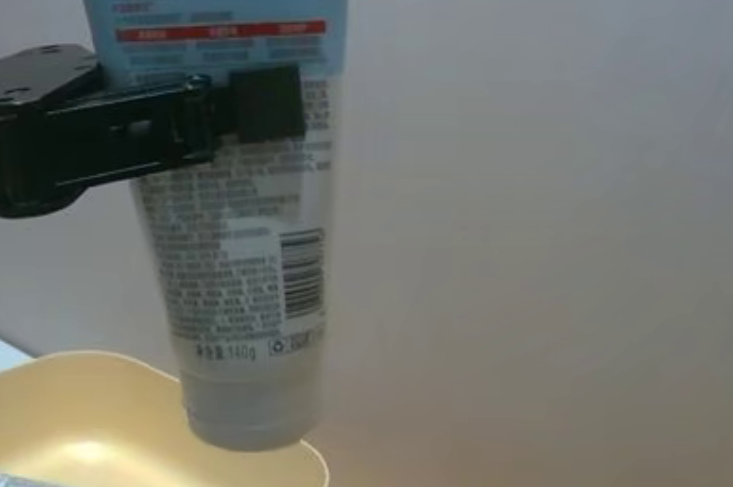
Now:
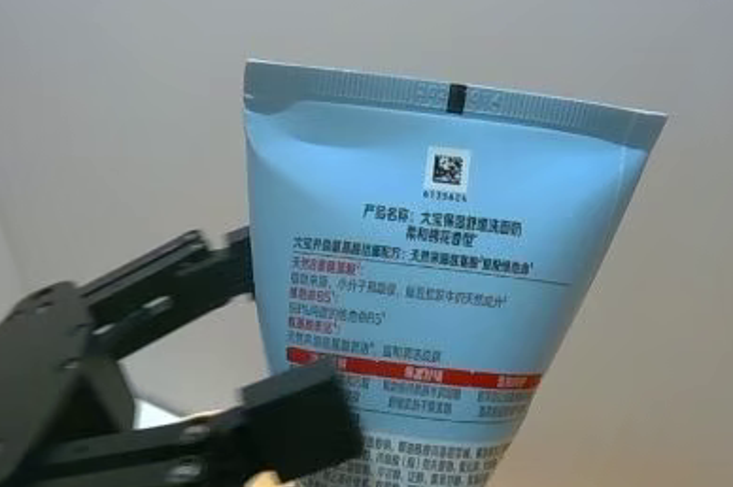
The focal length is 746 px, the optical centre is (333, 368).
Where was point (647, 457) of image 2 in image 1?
[475, 431]
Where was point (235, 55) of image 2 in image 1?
hidden
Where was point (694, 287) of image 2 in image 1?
[531, 288]
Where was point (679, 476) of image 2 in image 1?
[498, 449]
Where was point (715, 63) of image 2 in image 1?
[570, 111]
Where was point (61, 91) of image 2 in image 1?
[5, 32]
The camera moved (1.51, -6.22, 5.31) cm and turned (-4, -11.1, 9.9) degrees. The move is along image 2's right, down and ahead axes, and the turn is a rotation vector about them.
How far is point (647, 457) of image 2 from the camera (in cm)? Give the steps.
Match in image 1: (475, 431)
Lens distortion: small
Without the rotation = (475, 431) rotated by (4, 11.1, -9.9) degrees = (636, 341)
Shift in y = 341 - 457 = -116 px
Pixels from centre = 341 - 368 = -27 px
Depth = (focal length · move down - pixels from centre · move ahead) / shift = (746 · (-6.22) - (-27) · 5.31) / (-116) = (-4640.12 - (-143.37)) / (-116) = -4496.75 / (-116) = 38.8 cm
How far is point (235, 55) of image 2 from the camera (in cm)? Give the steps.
Match in image 1: hidden, so can't triangulate
Estimated depth ≈ 45.0 cm
